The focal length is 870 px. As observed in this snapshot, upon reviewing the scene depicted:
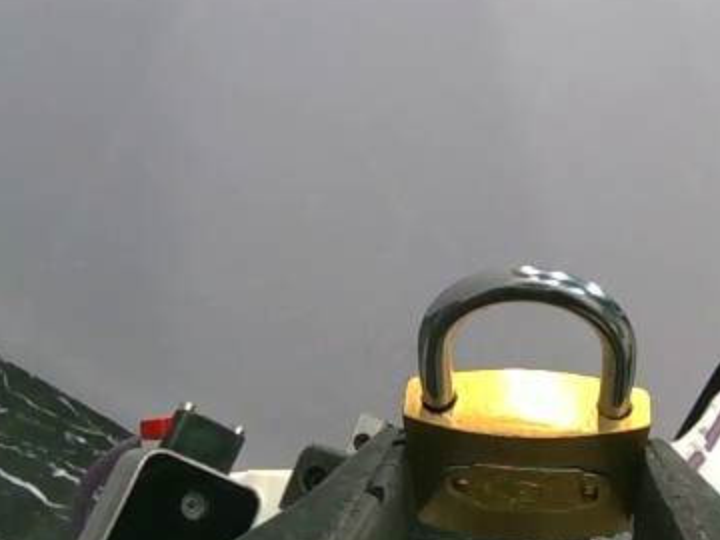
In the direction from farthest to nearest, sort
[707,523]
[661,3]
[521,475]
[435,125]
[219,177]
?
1. [219,177]
2. [435,125]
3. [661,3]
4. [521,475]
5. [707,523]

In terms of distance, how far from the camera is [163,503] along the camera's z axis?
0.275 metres

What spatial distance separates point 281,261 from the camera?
0.864 m

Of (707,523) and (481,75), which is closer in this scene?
(707,523)

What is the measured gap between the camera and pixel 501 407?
128 mm

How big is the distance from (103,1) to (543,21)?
0.382 metres

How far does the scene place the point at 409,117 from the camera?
2.622ft

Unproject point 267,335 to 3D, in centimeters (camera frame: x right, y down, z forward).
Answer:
(-8.7, 6.6, 88.8)

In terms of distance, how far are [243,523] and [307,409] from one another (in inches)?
24.36

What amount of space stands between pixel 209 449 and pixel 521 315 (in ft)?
1.932

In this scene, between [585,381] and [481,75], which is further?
[481,75]

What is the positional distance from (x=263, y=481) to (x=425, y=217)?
55.2 cm

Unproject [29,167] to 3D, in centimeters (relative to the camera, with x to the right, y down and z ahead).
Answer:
(-29.7, -9.2, 88.5)

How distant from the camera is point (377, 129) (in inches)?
31.83

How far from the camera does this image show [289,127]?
0.824m

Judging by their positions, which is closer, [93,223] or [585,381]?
[585,381]

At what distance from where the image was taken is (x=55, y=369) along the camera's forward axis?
3.016 feet

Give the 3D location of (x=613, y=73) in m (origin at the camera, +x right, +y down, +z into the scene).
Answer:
(0.224, -0.175, 0.754)

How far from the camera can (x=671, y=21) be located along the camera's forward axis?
0.732 meters

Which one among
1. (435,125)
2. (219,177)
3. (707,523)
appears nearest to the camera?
(707,523)

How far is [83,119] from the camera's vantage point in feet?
2.827

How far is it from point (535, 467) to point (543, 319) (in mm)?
730

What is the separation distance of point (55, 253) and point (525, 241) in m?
0.450
